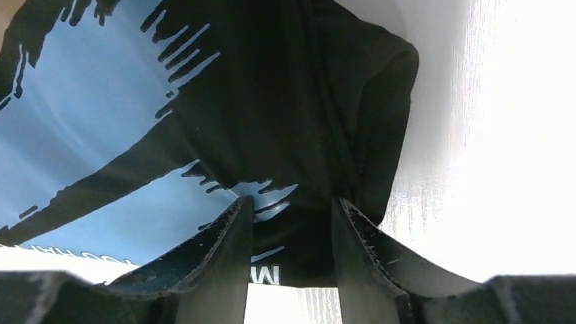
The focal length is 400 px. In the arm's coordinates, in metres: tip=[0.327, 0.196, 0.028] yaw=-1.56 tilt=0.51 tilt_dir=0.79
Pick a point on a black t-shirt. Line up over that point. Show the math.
Black t-shirt: at (183, 70)
Where the gripper would land: (286, 196)
Error right in the image ≈ -0.032 m
Error up in the image ≈ 0.048 m
Image right, in the arm's axes = (cos(yaw), sin(yaw)) = (cos(-1.56), sin(-1.56)) = (0.011, -1.000)
Image up, in the arm's axes = (-sin(yaw), cos(yaw)) = (1.000, 0.011)
Move = error right · image right + error up · image up = -0.032 · (0.011, -1.000) + 0.048 · (1.000, 0.011) = (0.048, 0.033) m
Goal = tip + move = (0.327, 0.196) + (0.048, 0.033) = (0.375, 0.229) m
Distance to move = √(0.048² + 0.033²) = 0.058 m
Already lined up (within 0.02 m)? 0.058 ≥ 0.02, so no
